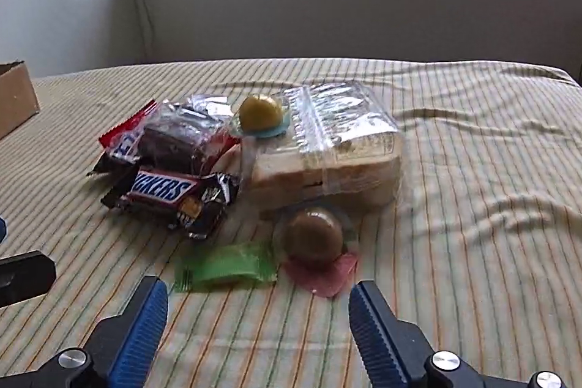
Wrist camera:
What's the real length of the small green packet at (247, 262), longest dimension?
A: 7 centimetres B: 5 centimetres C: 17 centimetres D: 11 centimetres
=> B
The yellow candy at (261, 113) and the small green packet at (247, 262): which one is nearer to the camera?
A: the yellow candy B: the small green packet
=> B
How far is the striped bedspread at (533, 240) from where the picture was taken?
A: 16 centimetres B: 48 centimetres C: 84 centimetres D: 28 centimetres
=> A
